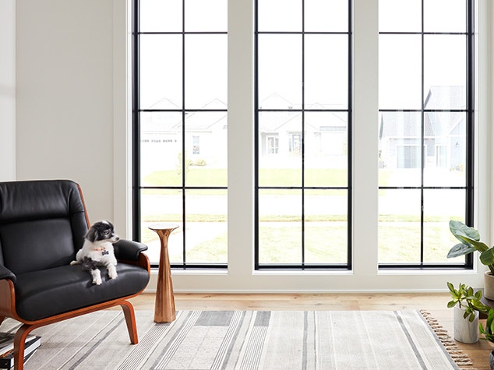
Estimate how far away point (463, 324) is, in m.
2.791
